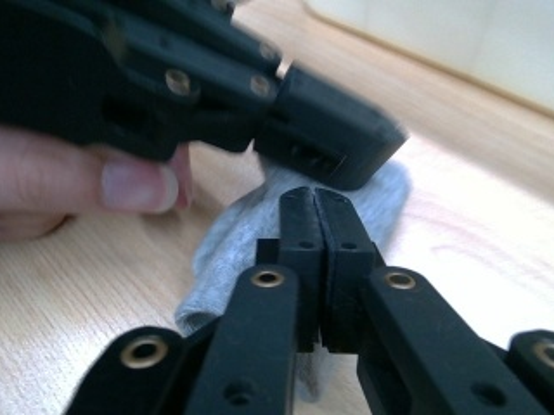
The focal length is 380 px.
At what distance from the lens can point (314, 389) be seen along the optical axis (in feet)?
0.307

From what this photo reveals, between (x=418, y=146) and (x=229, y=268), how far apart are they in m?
0.103

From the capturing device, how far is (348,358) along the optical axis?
99mm

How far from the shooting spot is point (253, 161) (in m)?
0.158

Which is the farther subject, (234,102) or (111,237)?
(111,237)

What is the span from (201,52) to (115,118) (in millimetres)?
27

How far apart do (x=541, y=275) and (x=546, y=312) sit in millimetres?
12

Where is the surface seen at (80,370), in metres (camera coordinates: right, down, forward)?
(-0.061, 0.051, 0.116)

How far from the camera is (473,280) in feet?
0.401

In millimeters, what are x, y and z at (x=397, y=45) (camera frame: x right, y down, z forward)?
(60, -81, 186)

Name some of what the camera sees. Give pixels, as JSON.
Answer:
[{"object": "grey cloth", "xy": [260, 234]}]

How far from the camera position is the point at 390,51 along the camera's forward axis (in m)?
0.193

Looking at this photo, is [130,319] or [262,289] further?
[130,319]

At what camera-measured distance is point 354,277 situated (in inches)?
2.88

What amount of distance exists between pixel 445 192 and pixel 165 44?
0.363 feet

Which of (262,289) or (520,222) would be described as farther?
(520,222)

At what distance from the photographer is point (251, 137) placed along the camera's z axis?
3.74 inches

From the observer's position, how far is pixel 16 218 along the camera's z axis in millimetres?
131
